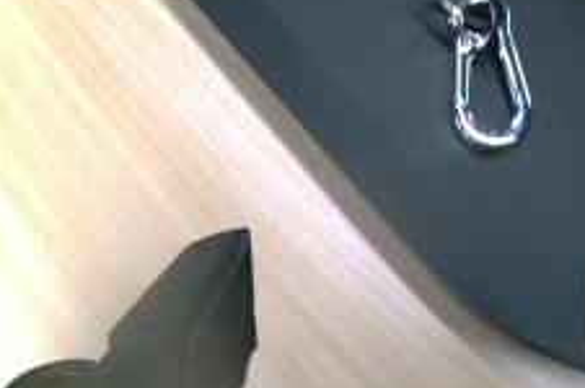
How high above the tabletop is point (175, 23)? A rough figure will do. It's 0 mm up.
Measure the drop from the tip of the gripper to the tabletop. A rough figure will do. The drop is 57 mm.
